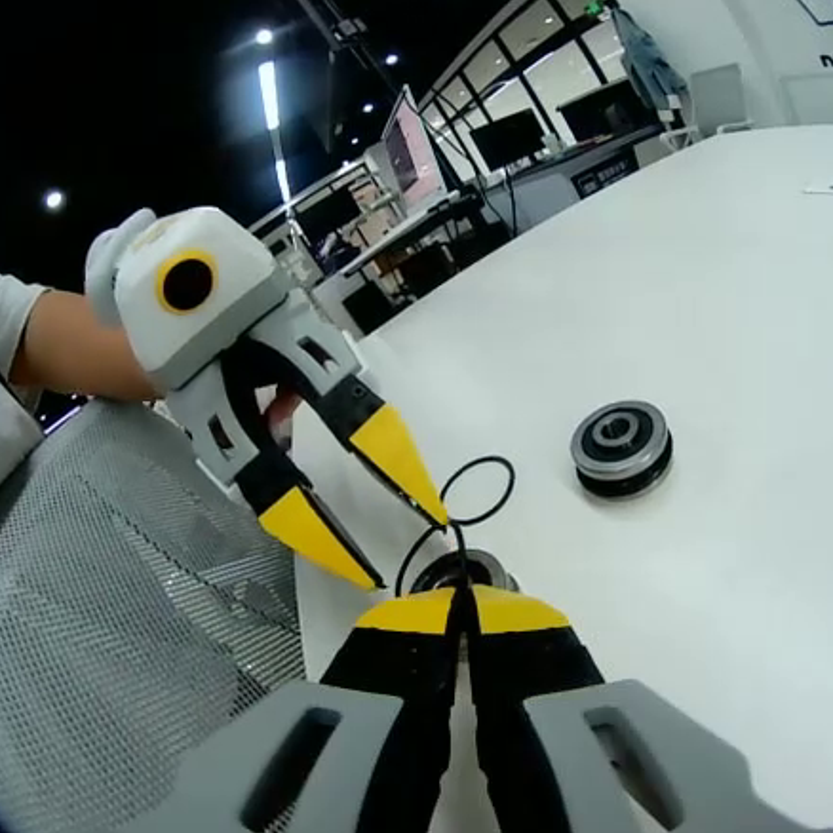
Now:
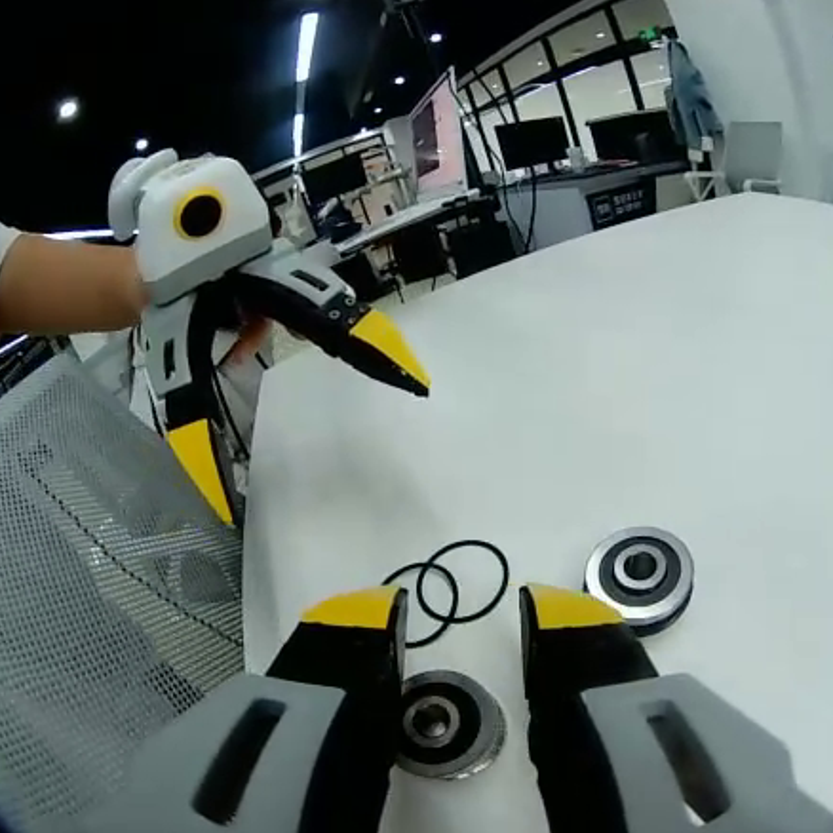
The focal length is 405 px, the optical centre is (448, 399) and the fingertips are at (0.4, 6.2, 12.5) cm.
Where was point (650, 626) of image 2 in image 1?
[630, 480]
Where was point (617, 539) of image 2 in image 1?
[594, 416]
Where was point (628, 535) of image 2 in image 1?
[604, 411]
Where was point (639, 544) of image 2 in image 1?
[614, 414]
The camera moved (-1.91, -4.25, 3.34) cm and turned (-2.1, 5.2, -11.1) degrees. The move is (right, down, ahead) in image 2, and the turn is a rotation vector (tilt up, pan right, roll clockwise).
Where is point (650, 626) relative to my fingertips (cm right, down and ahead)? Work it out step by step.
Match in image 1: (630, 480)
Lens distortion: too large to triangulate
Depth ≈ 11.2 cm
Right of the camera ≈ 7.0 cm
Down from the camera ≈ 7.9 cm
Offset = (right, down, depth) − fingertips = (7.0, 7.9, 11.2) − (0.4, 6.2, 12.5) = (6.6, 1.7, -1.3) cm
Would closing now pinch that exact spot? no
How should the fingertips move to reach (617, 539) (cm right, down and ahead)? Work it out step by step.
Match in image 1: (594, 416)
Lens distortion: too large to triangulate
Depth ≈ 14.1 cm
Right of the camera ≈ 6.6 cm
Down from the camera ≈ 5.4 cm
Offset = (right, down, depth) − fingertips = (6.6, 5.4, 14.1) − (0.4, 6.2, 12.5) = (6.2, -0.8, 1.6) cm
Would closing now pinch that exact spot? no
